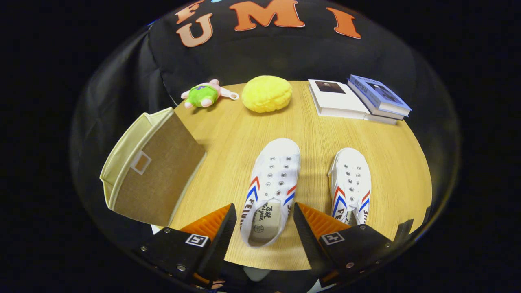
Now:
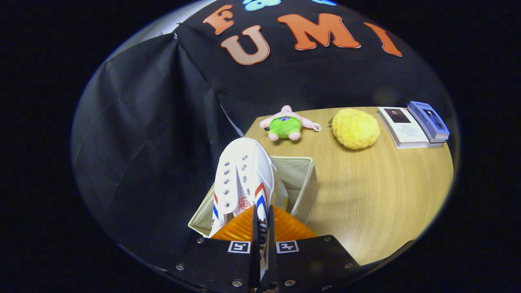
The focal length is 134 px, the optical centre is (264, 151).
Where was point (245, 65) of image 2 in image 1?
[190, 47]
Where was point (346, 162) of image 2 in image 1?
[247, 126]
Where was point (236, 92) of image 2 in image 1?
[178, 70]
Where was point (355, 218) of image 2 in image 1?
[242, 185]
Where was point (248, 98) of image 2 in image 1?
[187, 75]
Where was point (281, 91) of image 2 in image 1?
[219, 68]
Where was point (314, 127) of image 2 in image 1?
[231, 96]
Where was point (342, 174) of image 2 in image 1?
[238, 137]
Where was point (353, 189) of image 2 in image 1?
[246, 152]
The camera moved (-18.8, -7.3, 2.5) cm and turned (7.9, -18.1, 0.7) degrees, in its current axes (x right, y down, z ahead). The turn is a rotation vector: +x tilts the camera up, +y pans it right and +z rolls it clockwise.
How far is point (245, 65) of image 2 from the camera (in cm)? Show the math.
Same point in image 1: (190, 47)
Lens distortion: too large to triangulate
Depth by eye ≈ 67.6 cm
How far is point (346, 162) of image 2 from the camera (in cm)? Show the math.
Same point in image 1: (247, 126)
Lens distortion: too large to triangulate
Depth by eye ≈ 36.9 cm
